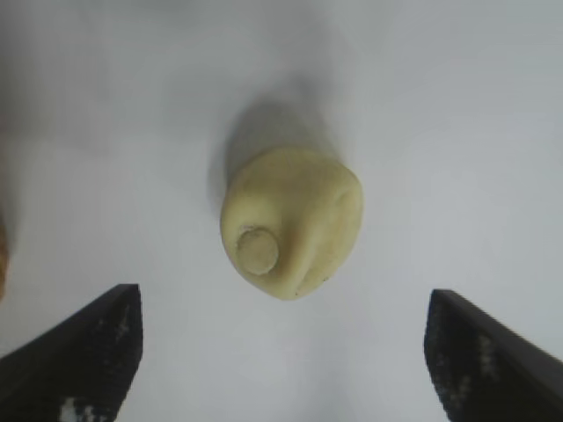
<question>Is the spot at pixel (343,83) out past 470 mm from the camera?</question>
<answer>no</answer>
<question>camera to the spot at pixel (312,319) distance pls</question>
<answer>about 231 mm</answer>
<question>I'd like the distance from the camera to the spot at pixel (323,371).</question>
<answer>about 242 mm</answer>
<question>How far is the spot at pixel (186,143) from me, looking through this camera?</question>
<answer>about 202 mm</answer>
